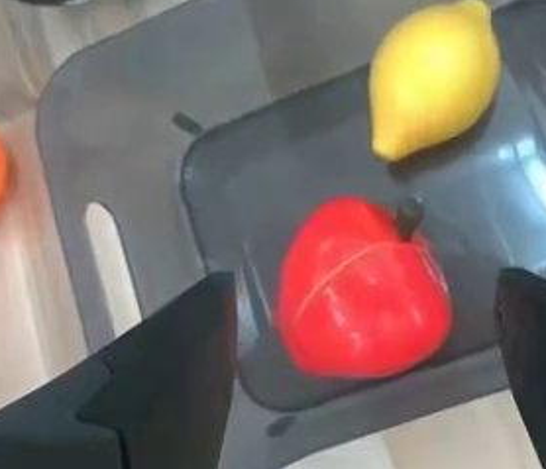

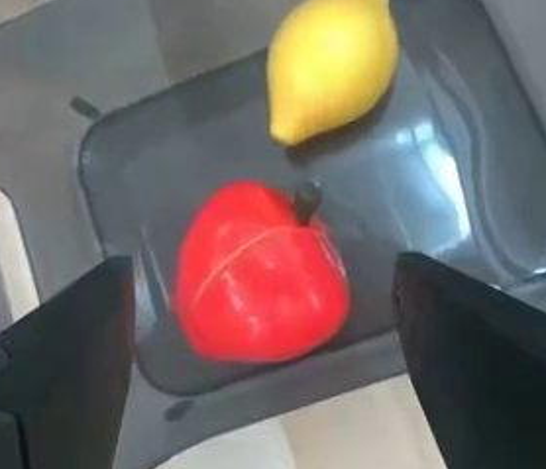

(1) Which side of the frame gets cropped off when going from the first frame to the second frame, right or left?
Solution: Left
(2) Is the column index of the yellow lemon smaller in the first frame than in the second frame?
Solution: No
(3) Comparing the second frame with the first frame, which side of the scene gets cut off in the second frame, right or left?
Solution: Left
